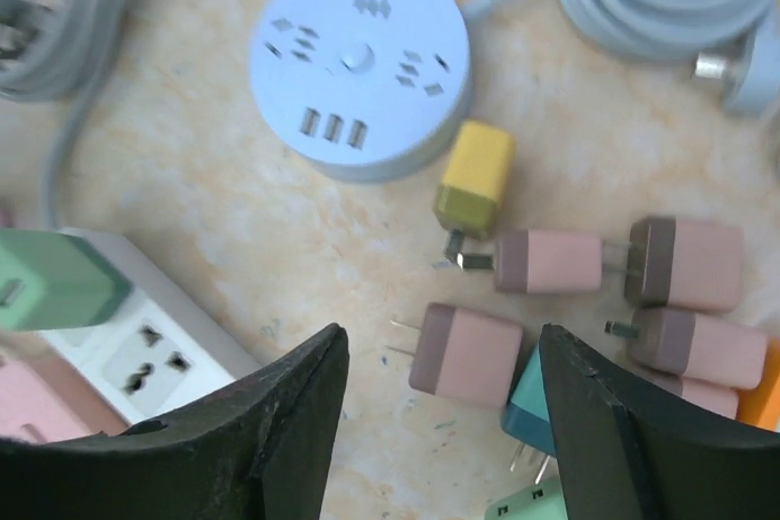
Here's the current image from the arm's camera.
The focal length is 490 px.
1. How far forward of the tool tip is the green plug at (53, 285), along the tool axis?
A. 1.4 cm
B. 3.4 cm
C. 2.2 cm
B. 3.4 cm
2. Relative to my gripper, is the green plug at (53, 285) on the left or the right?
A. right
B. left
B. left
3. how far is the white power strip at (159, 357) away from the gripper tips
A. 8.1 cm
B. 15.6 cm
B. 15.6 cm
